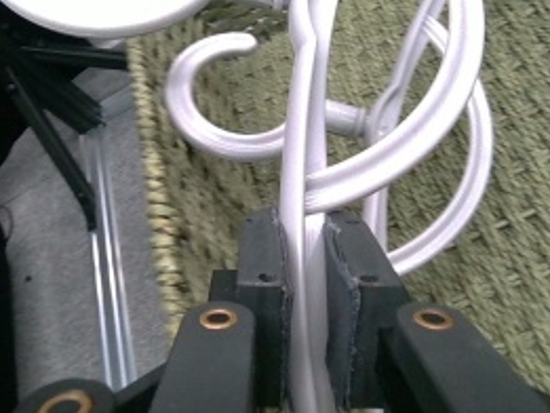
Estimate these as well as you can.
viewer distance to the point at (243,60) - 30.4 cm
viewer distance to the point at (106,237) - 110.2 cm
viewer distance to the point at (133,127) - 122.3 cm
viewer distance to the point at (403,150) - 9.7 cm
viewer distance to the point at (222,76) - 28.5 cm
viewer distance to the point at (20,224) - 123.6 cm
